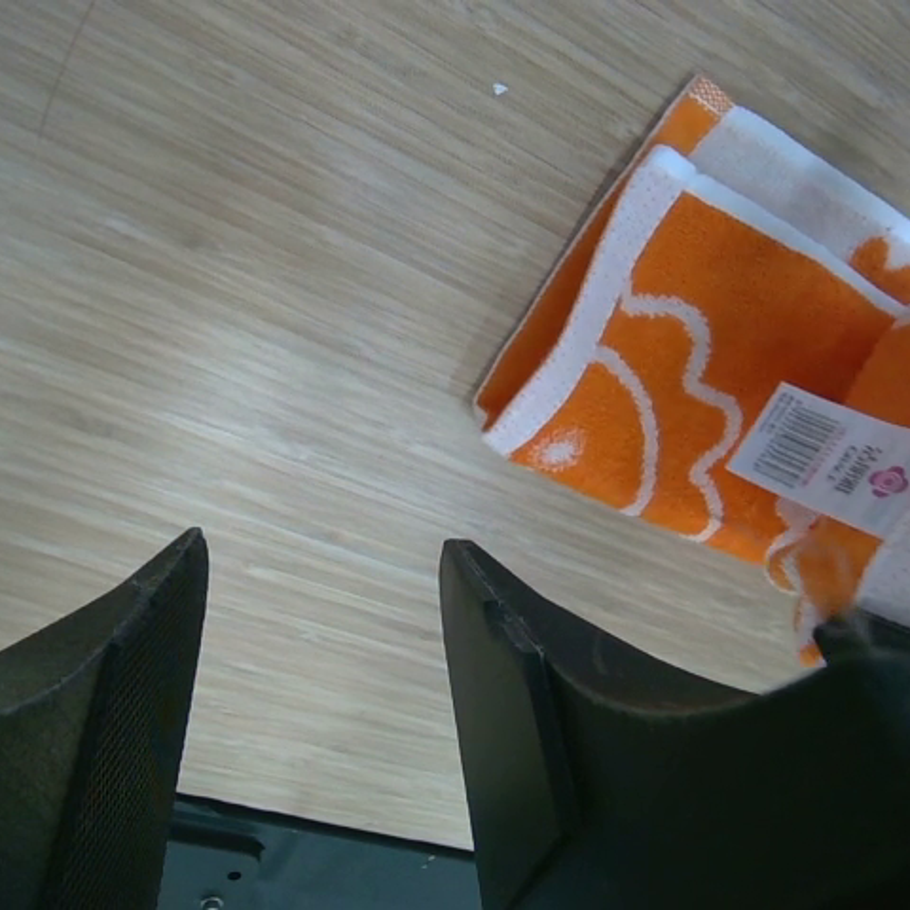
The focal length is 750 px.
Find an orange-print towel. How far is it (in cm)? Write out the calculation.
Location: (709, 304)
Edge pixels: (620, 509), (782, 222)
Size in the image = √((782 - 620)² + (509 - 222)²) = 330 px
Actual size ≈ 11.0 cm
Distance from the camera = focal length · actual size / size in the image = 750 · 11.0 / 330 = 25.0 cm
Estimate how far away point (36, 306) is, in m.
0.223
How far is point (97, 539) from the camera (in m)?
0.261
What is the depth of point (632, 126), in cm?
22.6
